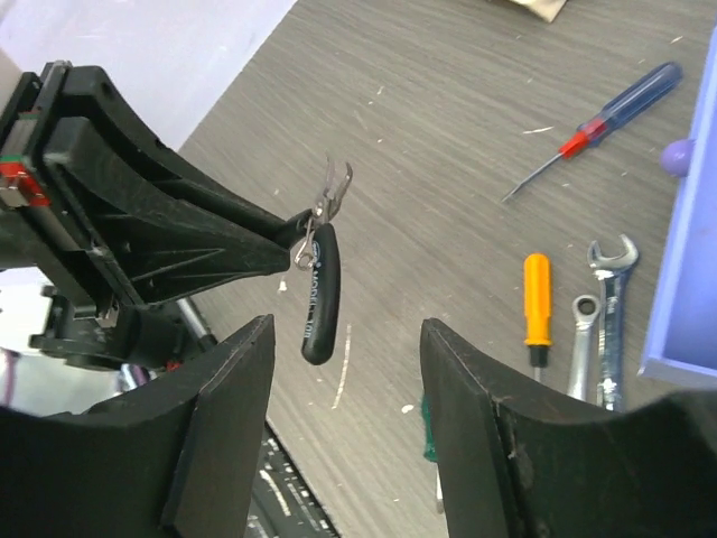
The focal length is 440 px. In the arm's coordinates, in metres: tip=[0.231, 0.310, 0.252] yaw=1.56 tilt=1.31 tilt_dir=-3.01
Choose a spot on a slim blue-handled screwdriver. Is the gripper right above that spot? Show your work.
Slim blue-handled screwdriver: pixel (658, 83)
Going straight down, the gripper lands at: (493, 401)
Error right in the image ≈ 0.161 m
Error up in the image ≈ 0.227 m
Image right, in the arm's axes = (cos(yaw), sin(yaw)) = (cos(1.56), sin(1.56)) = (0.011, 1.000)
Image up, in the arm's axes = (-sin(yaw), cos(yaw)) = (-1.000, 0.011)
Move = error right · image right + error up · image up = 0.161 · (0.011, 1.000) + 0.227 · (-1.000, 0.011) = (-0.225, 0.163) m
Target = tip + move = (0.231, 0.310) + (-0.225, 0.163) = (0.006, 0.473) m
Length of the move = √((-0.225)² + 0.163²) = 0.278 m
Lined up (within 0.02 m)? 0.278 ≥ 0.02, so no
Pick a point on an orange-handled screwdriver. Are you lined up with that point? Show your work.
Orange-handled screwdriver: pixel (539, 291)
Going straight down, the gripper lands at: (493, 401)
Error right in the image ≈ 0.048 m
Error up in the image ≈ 0.076 m
Image right, in the arm's axes = (cos(yaw), sin(yaw)) = (cos(1.56), sin(1.56)) = (0.011, 1.000)
Image up, in the arm's axes = (-sin(yaw), cos(yaw)) = (-1.000, 0.011)
Move = error right · image right + error up · image up = 0.048 · (0.011, 1.000) + 0.076 · (-1.000, 0.011) = (-0.075, 0.049) m
Target = tip + move = (0.231, 0.310) + (-0.075, 0.049) = (0.156, 0.359) m
Length of the move = √((-0.075)² + 0.049²) = 0.090 m
Lined up (within 0.02 m)? 0.090 ≥ 0.02, so no
